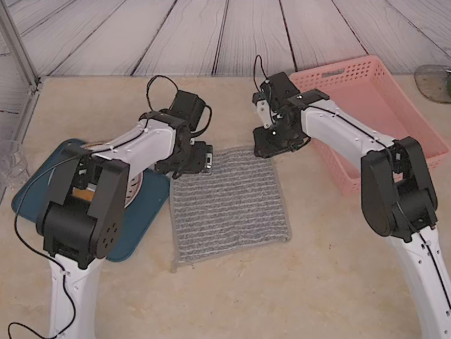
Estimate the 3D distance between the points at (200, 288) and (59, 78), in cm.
71.5
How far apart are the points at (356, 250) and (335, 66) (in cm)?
47.2
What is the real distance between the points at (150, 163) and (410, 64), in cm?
86.6
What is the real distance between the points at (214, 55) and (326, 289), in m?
0.644
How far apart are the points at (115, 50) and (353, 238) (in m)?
0.756
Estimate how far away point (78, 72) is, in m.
1.265
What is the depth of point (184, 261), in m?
0.896
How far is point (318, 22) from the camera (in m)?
1.137
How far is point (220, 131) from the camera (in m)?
1.123
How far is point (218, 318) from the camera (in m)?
0.834
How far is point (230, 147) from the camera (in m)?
1.093
